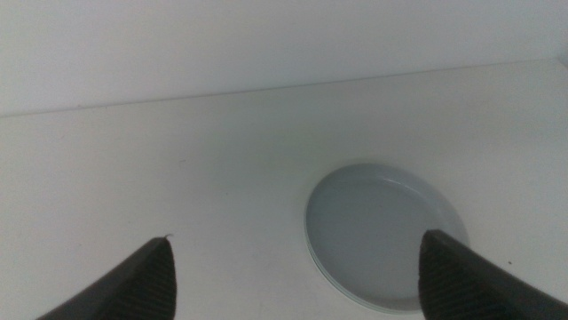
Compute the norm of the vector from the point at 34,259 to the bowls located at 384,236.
15.2 inches
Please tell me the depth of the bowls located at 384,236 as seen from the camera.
18.9 inches
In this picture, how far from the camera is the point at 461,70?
28.6 inches
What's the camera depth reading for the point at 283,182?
20.5 inches
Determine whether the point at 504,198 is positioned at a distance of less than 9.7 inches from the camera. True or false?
false
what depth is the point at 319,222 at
19.0 inches
